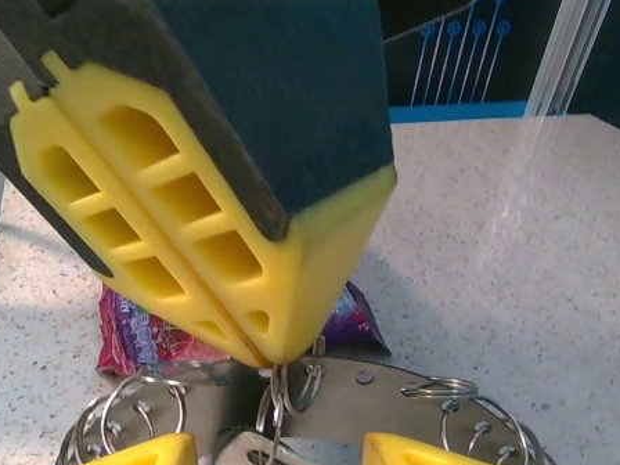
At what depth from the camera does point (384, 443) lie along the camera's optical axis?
0.084 metres

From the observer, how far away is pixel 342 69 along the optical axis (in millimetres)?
90

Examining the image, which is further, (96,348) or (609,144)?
(609,144)

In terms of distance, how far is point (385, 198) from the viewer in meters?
0.098

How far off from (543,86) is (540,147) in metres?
0.185

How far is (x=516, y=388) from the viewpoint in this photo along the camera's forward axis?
1.022 feet

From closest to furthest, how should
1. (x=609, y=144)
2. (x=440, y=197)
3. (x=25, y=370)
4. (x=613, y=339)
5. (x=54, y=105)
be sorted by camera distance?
(x=54, y=105) → (x=25, y=370) → (x=613, y=339) → (x=440, y=197) → (x=609, y=144)

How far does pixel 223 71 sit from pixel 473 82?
2.434ft

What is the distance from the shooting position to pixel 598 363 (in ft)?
1.107

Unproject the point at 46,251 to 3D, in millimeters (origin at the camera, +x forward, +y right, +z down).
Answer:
(368, -185, 13)

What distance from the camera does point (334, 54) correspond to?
0.289ft

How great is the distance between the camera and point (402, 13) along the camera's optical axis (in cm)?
15.1

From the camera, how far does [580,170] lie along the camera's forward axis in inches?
23.08

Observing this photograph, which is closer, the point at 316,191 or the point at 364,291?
the point at 316,191

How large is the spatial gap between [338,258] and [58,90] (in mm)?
49

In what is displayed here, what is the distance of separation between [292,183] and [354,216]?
0.056ft

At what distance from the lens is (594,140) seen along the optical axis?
667 mm

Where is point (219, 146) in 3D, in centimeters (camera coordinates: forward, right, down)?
(6.8, -1.2, -1.1)

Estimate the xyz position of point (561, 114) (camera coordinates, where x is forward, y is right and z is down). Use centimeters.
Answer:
(78.4, 34.8, -16.4)

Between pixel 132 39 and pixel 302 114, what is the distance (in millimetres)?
26

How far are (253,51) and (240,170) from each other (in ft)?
0.052

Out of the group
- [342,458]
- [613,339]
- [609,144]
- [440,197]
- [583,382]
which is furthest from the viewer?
[609,144]

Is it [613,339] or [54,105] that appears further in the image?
[613,339]
